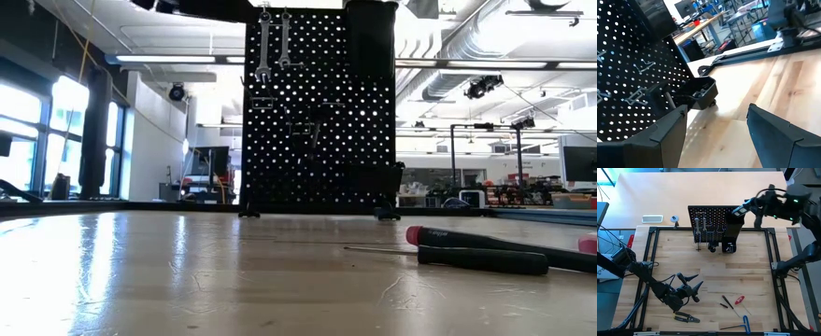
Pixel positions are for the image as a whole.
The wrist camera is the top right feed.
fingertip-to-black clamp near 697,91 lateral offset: 3.7 centimeters to the left
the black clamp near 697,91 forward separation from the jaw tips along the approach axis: 36.2 centimeters
